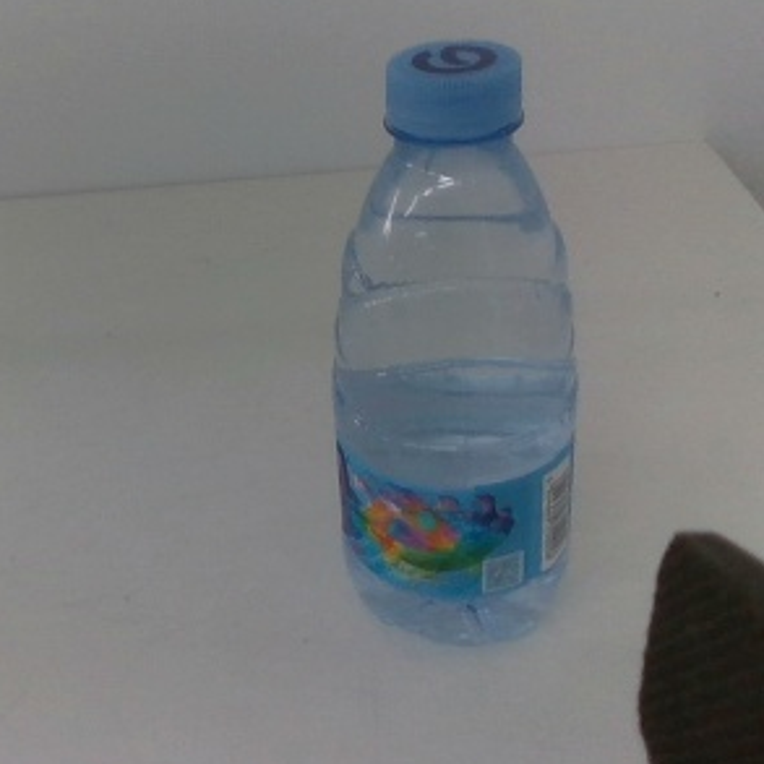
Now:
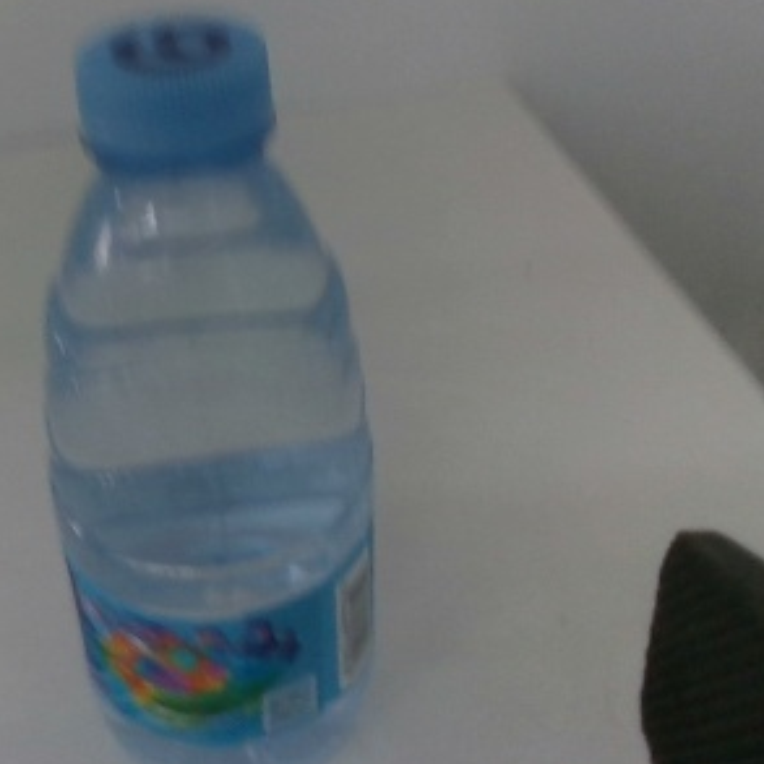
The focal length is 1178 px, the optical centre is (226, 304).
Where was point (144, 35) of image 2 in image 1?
[432, 46]
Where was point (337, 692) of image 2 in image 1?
[539, 572]
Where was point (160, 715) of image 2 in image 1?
[403, 570]
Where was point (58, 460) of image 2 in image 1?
[342, 360]
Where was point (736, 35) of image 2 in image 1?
out of view
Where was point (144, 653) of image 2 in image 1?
[397, 516]
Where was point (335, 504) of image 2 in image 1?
[548, 410]
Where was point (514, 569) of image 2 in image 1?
[689, 519]
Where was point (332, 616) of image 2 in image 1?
[539, 502]
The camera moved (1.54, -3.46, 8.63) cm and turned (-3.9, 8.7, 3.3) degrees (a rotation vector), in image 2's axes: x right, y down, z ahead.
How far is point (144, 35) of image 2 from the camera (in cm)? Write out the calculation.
Same point in image 1: (432, 46)
Lens distortion: small
With the camera's turn undone = (432, 46) rotated by (3.9, -8.7, -3.3) degrees = (236, -42)
Parallax in x = 236 - 144 = 92 px
Pixels from centre = 236 - 226 = 10 px
Depth = (focal length * move right - pixels from centre * move ahead) / parallax = (1178 * 1.54 - 10 * 8.63) / 92 = (1814.12 - 86.3) / 92 = 1727.82 / 92 = 18.8 cm
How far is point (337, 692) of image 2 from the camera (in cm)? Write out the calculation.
Same point in image 1: (539, 572)
Lens distortion: small
With the camera's turn undone = (539, 572) rotated by (3.9, -8.7, -3.3) degrees = (363, 470)
Parallax in y = 470 - 692 = -222 px
Pixels from centre = 470 - 304 = 166 px
Depth = (focal length * move down - pixels from centre * move ahead) / parallax = (1178 * (-3.46) - 166 * 8.63) / (-222) = (-4075.88 - 1432.58) / (-222) = -5508.46 / (-222) = 24.8 cm
